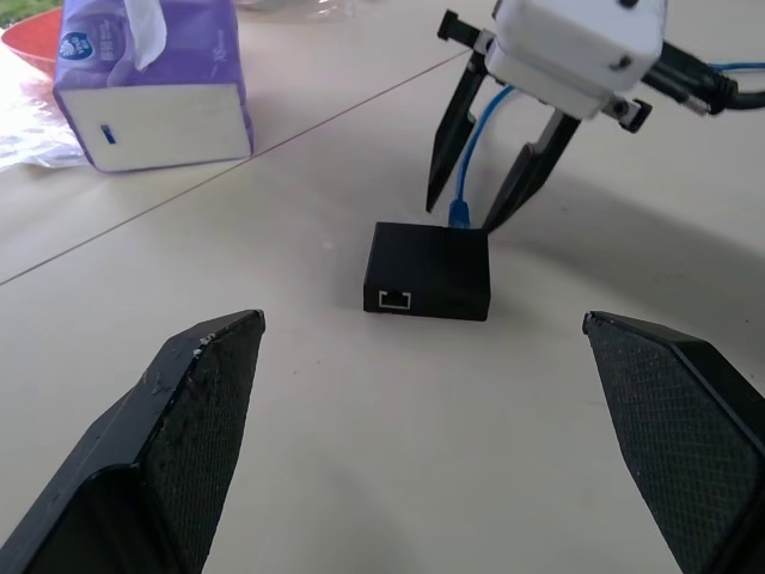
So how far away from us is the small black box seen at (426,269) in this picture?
around 19.5 centimetres
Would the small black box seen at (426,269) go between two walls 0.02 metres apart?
no
